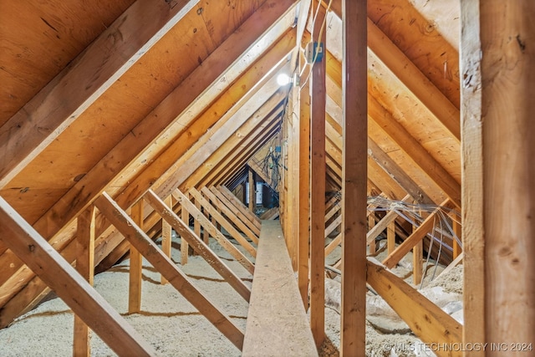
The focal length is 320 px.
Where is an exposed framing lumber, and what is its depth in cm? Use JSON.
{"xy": [318, 187], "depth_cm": 197.3}
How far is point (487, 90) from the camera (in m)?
0.77
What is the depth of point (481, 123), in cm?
77.3
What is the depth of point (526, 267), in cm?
73.6
